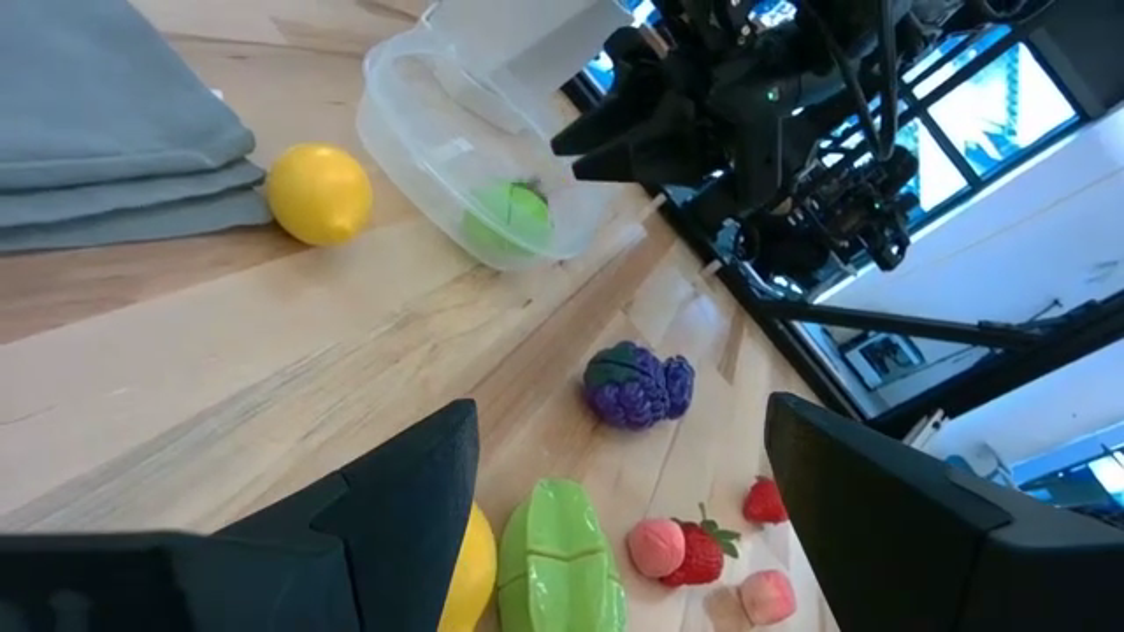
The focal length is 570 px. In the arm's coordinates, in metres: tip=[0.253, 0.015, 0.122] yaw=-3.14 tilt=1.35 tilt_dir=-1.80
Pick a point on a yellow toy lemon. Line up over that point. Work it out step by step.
Yellow toy lemon: at (318, 185)
Where the gripper would land: below the image
Offset right in the image ~ -0.068 m
Offset up in the image ~ 0.149 m
Image right, in the arm's axes = (cos(yaw), sin(yaw)) = (cos(-3.14), sin(-3.14)) = (-1.000, -0.002)
Image up, in the arm's axes = (-sin(yaw), cos(yaw)) = (0.002, -1.000)
Move = offset right * image right + offset up * image up = -0.068 * (-1.000, -0.002) + 0.149 * (0.002, -1.000) = (0.068, -0.149) m
New position = tip + move = (0.253, 0.015) + (0.068, -0.149) = (0.321, -0.134) m
Distance to move = sqrt(0.068**2 + (-0.149)**2) = 0.164 m
Lined up already (within 0.02 m)? 0.164 >= 0.02, so no
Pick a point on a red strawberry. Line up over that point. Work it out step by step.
Red strawberry: at (763, 509)
Where the gripper would land: below the image
Offset right in the image ~ 0.296 m
Offset up in the image ~ 0.170 m
Image right, in the arm's axes = (cos(yaw), sin(yaw)) = (cos(-3.14), sin(-3.14)) = (-1.000, -0.002)
Image up, in the arm's axes = (-sin(yaw), cos(yaw)) = (0.002, -1.000)
Move = offset right * image right + offset up * image up = 0.296 * (-1.000, -0.002) + 0.170 * (0.002, -1.000) = (-0.296, -0.171) m
New position = tip + move = (0.253, 0.015) + (-0.296, -0.171) = (-0.043, -0.156) m
Distance to move = sqrt((-0.296)**2 + (-0.171)**2) = 0.342 m
Lined up already (within 0.02 m)? 0.342 >= 0.02, so no
